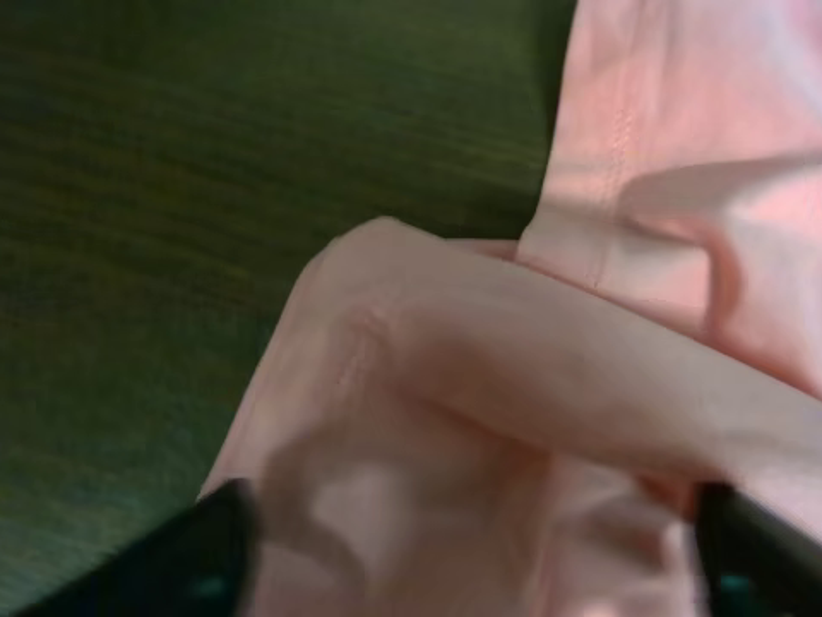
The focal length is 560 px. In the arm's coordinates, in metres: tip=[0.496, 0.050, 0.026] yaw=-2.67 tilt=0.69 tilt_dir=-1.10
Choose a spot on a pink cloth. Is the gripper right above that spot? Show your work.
Pink cloth: pixel (487, 420)
Where the gripper would land: (471, 492)
Error right in the image ≈ 0.003 m
Error up in the image ≈ 0.015 m
Image right, in the arm's axes = (cos(yaw), sin(yaw)) = (cos(-2.67), sin(-2.67)) = (-0.891, -0.454)
Image up, in the arm's axes = (-sin(yaw), cos(yaw)) = (0.454, -0.891)
Move = error right × image right + error up × image up = 0.003 × (-0.891, -0.454) + 0.015 × (0.454, -0.891) = (0.004, -0.015) m
Goal = tip + move = (0.496, 0.050) + (0.004, -0.015) = (0.500, 0.035) m
Length of the move = √(0.004² + (-0.015)²) = 0.016 m
Lined up (within 0.02 m)? 0.016 < 0.02, so yes
